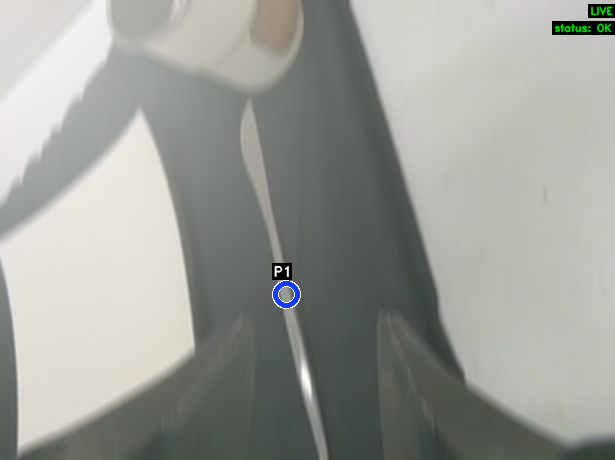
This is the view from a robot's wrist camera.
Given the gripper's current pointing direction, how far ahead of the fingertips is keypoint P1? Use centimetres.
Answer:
11.4 cm or so.
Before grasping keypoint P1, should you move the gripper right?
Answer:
No
